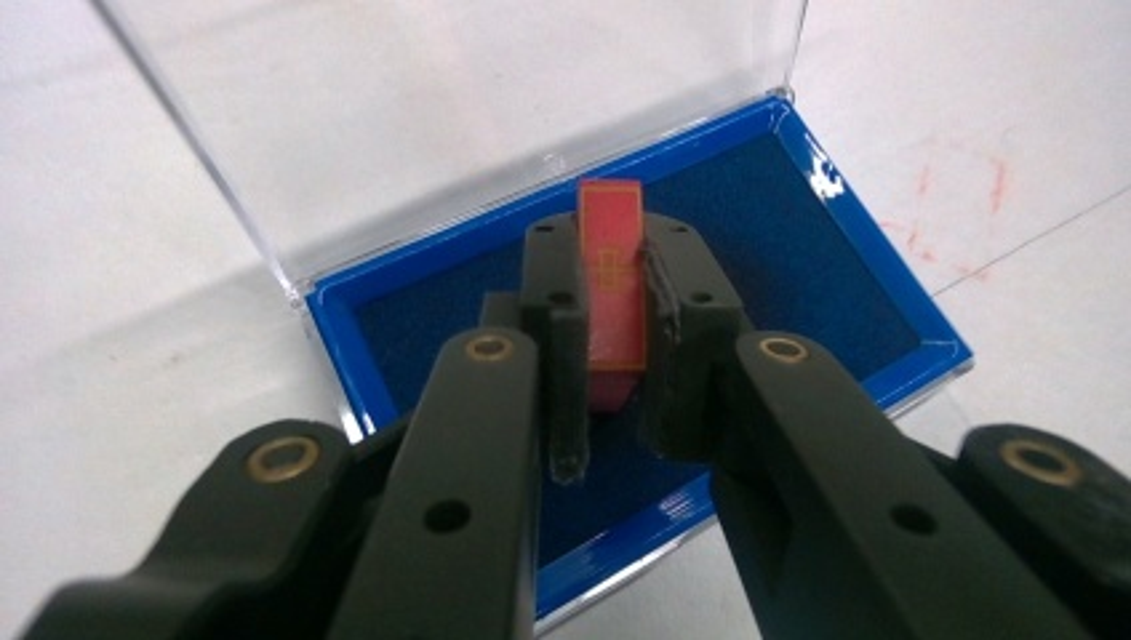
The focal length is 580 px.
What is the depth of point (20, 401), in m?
0.13
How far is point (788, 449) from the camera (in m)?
0.06
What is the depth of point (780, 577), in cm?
6.8
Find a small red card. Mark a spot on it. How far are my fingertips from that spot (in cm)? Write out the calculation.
Where the fingertips would meet: pixel (591, 295), depth ≈ 10.8 cm
Small red card: pixel (612, 286), depth ≈ 10.6 cm
Forward = object depth − fingertip depth = 10.6 − 10.8 = -0.2 cm
Right of the fingertips ≈ 0.4 cm
Down from the fingertips ≈ -0.2 cm
Distance = √(forward² + right² + down²) = √((-0.2)² + 0.4² + (-0.2)²) = 0.5 cm
